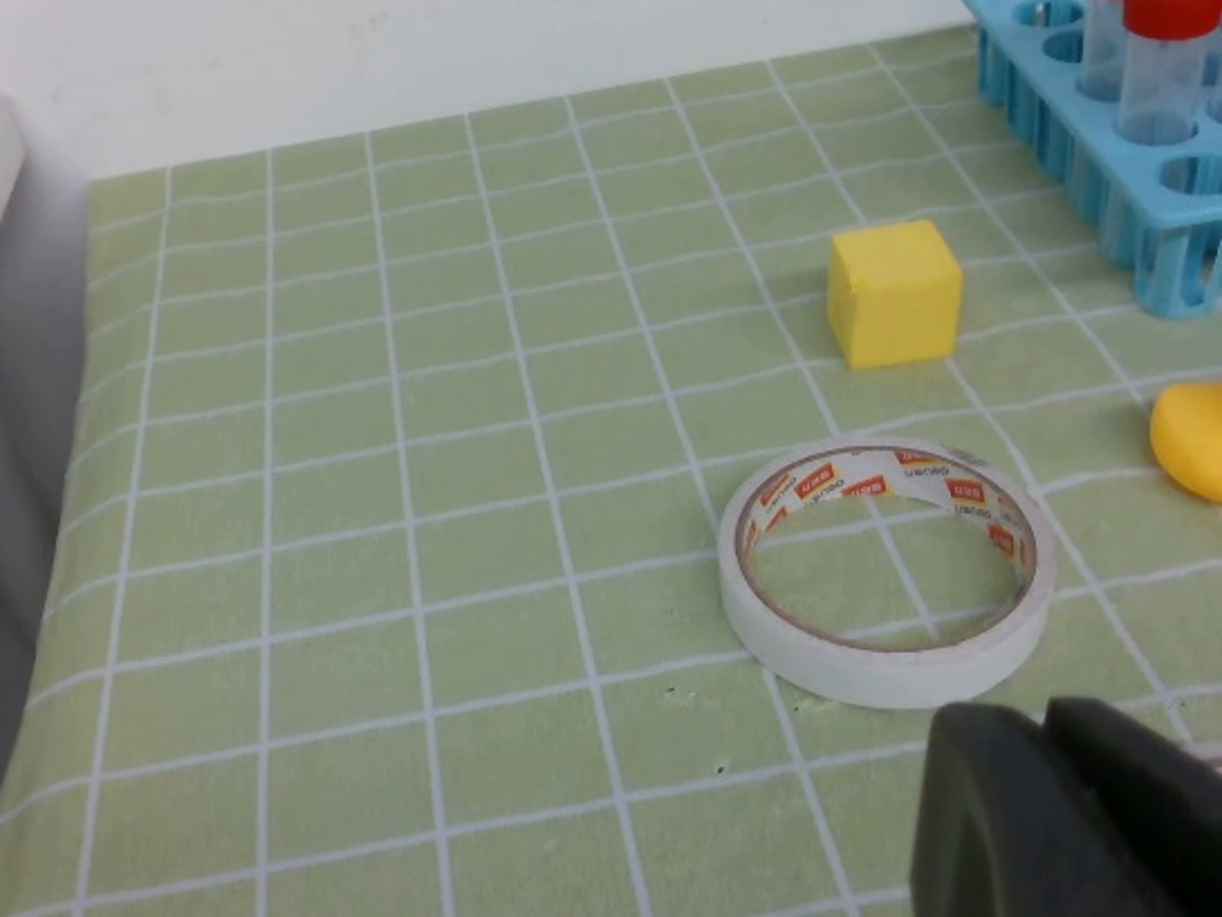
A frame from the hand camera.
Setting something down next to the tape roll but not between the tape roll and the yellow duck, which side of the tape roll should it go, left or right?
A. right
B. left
B
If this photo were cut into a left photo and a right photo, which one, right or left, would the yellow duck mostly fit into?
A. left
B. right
B
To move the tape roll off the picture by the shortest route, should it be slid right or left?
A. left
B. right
B
